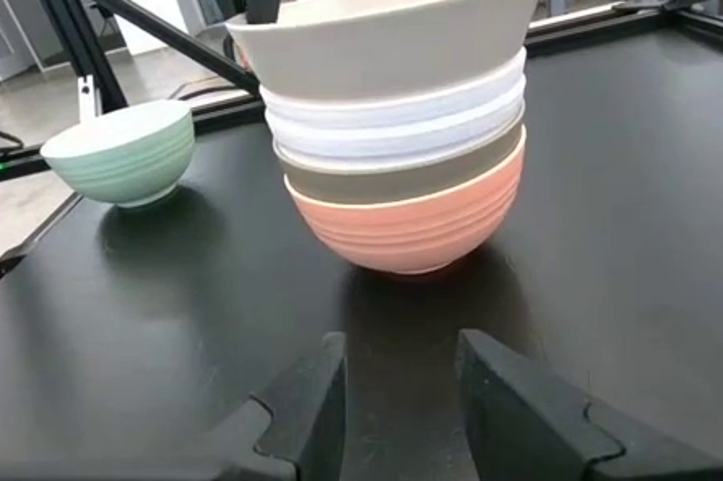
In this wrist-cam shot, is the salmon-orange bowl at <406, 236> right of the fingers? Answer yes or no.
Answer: yes
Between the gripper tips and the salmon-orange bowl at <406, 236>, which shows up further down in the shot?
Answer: In the shot, the gripper tips appear further down.
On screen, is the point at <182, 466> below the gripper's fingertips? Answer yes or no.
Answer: Yes.
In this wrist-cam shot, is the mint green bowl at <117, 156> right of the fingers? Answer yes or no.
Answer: no
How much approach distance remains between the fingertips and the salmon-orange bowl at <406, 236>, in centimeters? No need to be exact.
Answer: That'd be 17 cm.
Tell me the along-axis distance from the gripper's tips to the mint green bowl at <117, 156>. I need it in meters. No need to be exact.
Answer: Around 0.38 m to go.
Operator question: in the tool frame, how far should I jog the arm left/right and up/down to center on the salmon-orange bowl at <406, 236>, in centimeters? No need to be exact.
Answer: It's 2 cm right and 3 cm down in the gripper's frame.
